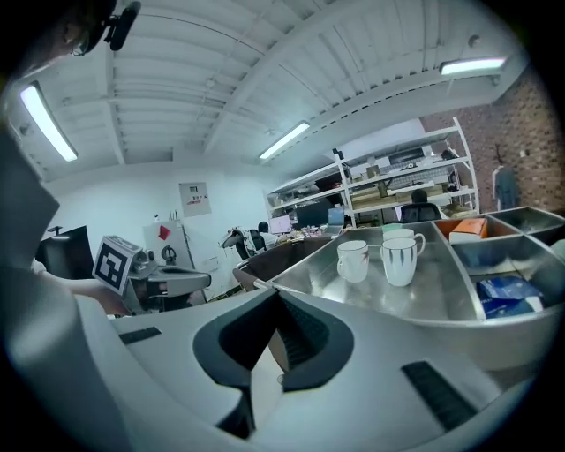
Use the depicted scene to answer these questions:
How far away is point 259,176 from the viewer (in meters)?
3.37

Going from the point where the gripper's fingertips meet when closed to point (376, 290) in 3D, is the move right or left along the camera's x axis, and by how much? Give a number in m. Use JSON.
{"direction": "right", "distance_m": 0.227}

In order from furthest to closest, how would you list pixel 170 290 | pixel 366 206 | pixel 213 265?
pixel 213 265
pixel 366 206
pixel 170 290

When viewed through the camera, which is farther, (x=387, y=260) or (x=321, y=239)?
(x=321, y=239)

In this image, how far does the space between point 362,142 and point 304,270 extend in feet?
13.38

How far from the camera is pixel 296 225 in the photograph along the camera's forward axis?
2.44 metres

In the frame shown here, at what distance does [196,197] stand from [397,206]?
3.14 metres

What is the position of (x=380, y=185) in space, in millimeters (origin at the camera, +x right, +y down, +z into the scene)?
(1518, -587, 1676)

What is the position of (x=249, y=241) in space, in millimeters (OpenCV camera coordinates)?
(-329, 184, 1446)

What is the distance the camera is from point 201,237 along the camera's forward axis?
2.06 meters

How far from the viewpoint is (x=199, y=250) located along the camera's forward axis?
2.01m

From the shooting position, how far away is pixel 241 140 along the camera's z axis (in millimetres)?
2400

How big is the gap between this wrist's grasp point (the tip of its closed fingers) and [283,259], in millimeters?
601

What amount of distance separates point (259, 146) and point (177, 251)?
8.825 feet

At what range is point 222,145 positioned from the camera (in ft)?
7.79

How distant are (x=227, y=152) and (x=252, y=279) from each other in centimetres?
311.9

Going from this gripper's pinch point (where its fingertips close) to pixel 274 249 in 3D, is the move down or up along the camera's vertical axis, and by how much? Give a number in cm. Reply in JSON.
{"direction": "down", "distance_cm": 7.2}

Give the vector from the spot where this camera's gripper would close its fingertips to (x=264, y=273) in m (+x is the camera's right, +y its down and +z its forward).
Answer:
(-0.062, 0.177, 0.501)

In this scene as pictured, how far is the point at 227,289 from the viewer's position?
7.406 ft

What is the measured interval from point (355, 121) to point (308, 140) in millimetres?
1120

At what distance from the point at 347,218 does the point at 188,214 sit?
2.81 m

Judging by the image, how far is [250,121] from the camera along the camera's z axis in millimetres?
1903

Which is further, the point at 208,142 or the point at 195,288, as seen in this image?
the point at 208,142

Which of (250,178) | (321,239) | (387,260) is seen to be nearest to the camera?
(387,260)

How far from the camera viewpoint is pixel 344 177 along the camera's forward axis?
6.386ft

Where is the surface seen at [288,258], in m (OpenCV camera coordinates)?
(0.050, 0.182, 0.710)

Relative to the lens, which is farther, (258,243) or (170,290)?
(258,243)
